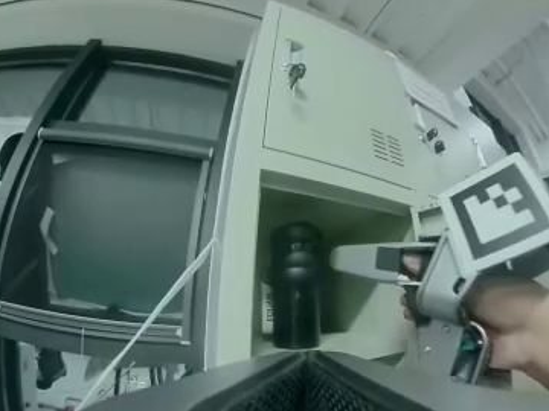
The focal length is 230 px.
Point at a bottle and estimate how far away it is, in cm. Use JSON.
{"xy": [296, 286], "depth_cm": 33.9}
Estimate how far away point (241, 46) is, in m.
1.191
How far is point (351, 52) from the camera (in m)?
0.448
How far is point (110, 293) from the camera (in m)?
0.885
